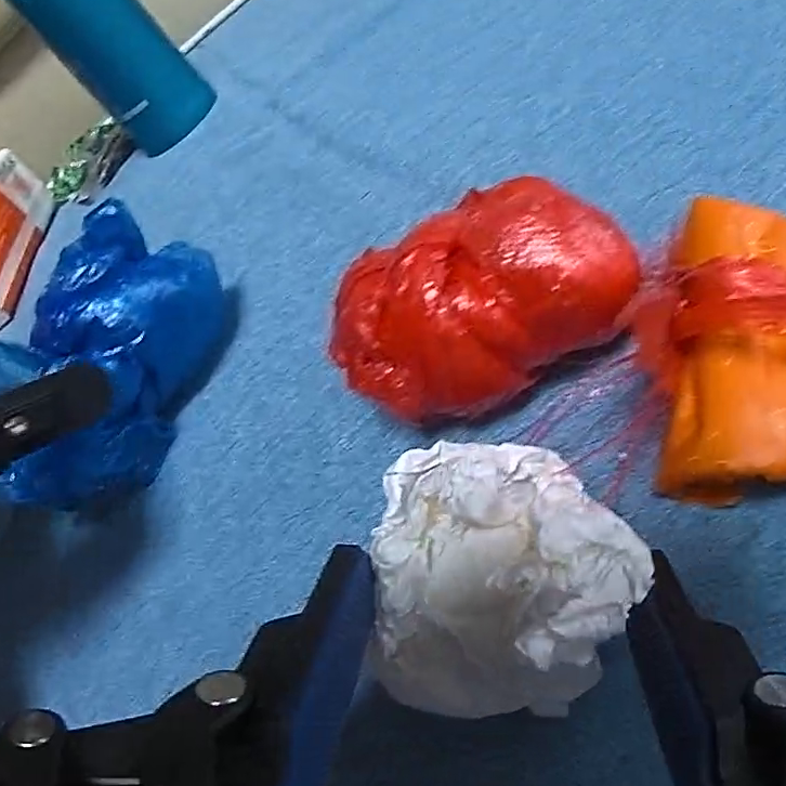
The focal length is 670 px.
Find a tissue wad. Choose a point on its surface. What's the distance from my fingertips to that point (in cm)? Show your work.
Where the fingertips would meet: pixel (494, 567), depth ~ 12.9 cm
Tissue wad: pixel (502, 572), depth ~ 10.3 cm
Ahead = object depth - fingertip depth = 10.3 - 12.9 = -2.6 cm
Right of the fingertips ~ 0.1 cm
Down from the fingertips ~ -0.7 cm
Total distance = sqrt(ahead**2 + right**2 + down**2) = sqrt((-2.6)**2 + 0.1**2 + (-0.7)**2) = 2.7 cm
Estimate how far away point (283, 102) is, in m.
0.33
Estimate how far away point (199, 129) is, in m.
0.37
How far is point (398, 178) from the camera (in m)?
0.24
